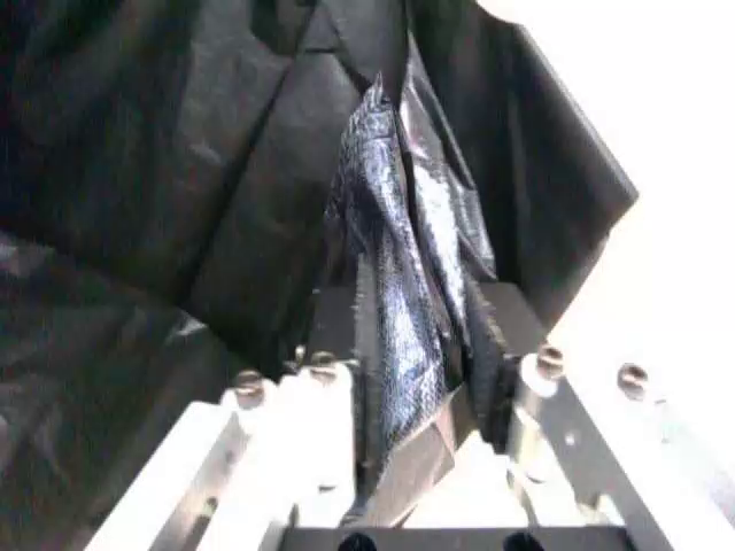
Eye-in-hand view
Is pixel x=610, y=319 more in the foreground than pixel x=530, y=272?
Nope.
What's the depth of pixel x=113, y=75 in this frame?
From where the picture was taken, pixel x=113, y=75 is about 168 millimeters away.
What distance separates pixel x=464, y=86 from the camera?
Pixel x=464, y=86 has a depth from the camera of 146 millimeters.
